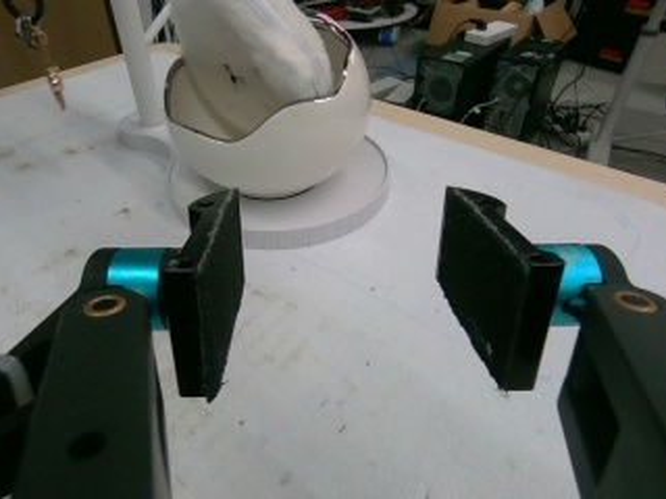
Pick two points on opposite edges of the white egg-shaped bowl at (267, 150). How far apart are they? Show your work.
True span: about 12.4 cm
Edges: (175, 145), (367, 88)
Apparent span = sqrt((367 - 175)^2 + (145 - 88)^2) = 200 px
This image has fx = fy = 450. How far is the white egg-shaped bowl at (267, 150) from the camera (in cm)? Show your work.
Distance from the camera = focal length * true span / apparent span = 450 * 12.4 / 200 = 27.9 cm
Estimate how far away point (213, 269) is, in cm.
8.8
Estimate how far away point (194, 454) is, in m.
0.189
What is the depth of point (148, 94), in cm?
39.2
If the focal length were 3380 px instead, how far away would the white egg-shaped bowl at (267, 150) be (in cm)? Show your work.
Distance from the camera = focal length * true span / apparent span = 3380 * 12.4 / 200 = 209.6 cm
